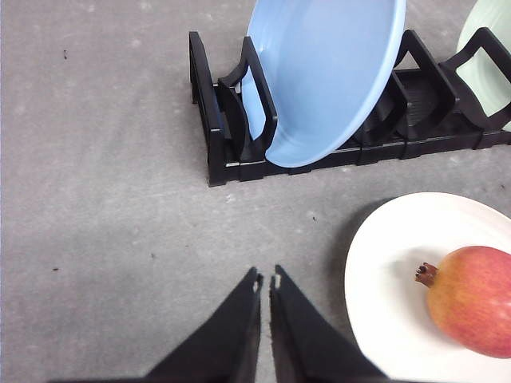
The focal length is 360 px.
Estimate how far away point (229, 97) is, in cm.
37.7
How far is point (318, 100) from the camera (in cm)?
31.0
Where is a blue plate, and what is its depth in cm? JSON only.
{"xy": [327, 52], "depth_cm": 30.4}
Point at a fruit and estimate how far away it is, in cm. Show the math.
Position in the image: (469, 293)
Edges: (463, 248), (463, 345)
Apparent span = 345 - 248 = 97 px
Actual span ≈ 6.8 cm
Distance from the camera = focal length · actual span / apparent span = 360 · 6.8 / 97 = 25.2 cm
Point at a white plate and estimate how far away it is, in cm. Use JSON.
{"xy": [416, 229], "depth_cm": 34.0}
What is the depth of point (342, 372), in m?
0.070
